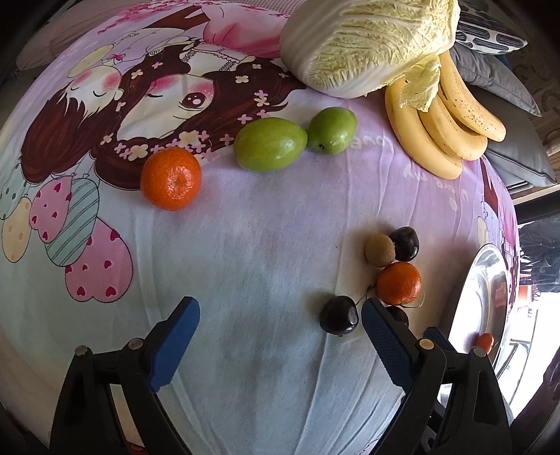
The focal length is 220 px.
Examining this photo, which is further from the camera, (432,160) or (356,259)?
(432,160)

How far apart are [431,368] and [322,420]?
0.446 feet

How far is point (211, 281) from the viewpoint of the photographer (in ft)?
0.440

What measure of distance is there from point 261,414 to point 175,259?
0.431 feet

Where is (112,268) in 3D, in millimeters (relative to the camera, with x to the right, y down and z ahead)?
(-117, 20, 116)

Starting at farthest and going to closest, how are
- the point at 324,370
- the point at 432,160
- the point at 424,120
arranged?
the point at 432,160
the point at 424,120
the point at 324,370

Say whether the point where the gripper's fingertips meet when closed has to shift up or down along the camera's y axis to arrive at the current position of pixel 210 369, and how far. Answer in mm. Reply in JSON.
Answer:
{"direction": "down", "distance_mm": 54}

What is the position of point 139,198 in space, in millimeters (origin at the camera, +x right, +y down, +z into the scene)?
(-100, -30, 129)

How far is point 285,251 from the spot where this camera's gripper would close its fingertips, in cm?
3.3

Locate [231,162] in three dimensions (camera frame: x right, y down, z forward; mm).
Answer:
(-36, -58, 150)

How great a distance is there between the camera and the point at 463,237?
0.645ft

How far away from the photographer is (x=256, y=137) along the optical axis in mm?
127

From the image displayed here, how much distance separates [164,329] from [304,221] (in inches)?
4.55

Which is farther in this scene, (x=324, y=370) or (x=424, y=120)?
(x=424, y=120)

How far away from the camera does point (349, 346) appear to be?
149 mm

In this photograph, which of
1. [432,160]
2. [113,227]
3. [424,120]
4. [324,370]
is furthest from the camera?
[432,160]

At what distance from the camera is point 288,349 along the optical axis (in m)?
0.138

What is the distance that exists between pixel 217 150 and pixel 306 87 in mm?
120

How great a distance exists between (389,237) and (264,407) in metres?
0.172

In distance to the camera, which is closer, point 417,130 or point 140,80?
point 140,80

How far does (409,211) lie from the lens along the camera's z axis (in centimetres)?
18.2

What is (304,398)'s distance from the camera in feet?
0.438

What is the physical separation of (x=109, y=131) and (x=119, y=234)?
10.1 centimetres

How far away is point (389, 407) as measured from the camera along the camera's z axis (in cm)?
14.6

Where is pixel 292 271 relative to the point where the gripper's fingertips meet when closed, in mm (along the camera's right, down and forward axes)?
(9, -13, 17)

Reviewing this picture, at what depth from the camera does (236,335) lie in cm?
13.2

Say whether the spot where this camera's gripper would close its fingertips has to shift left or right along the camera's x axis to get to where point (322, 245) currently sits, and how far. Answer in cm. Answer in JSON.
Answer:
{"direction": "right", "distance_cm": 3.2}
